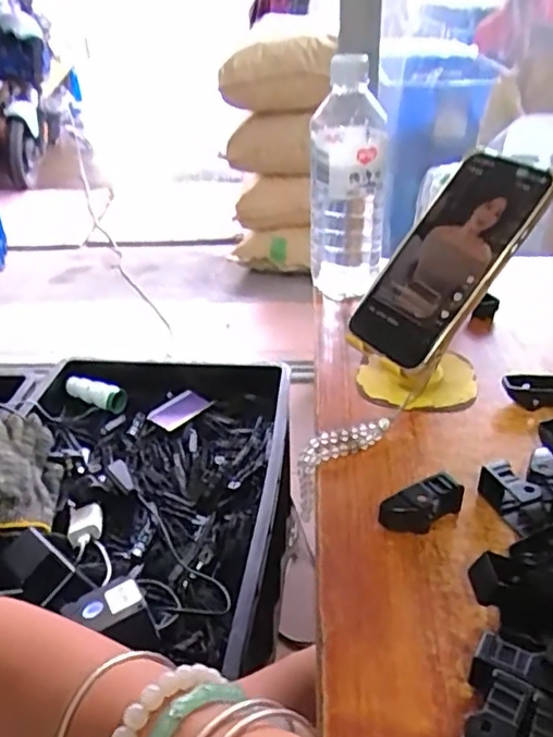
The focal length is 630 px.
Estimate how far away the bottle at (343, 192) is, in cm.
58.3
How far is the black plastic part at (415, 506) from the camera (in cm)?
37.0
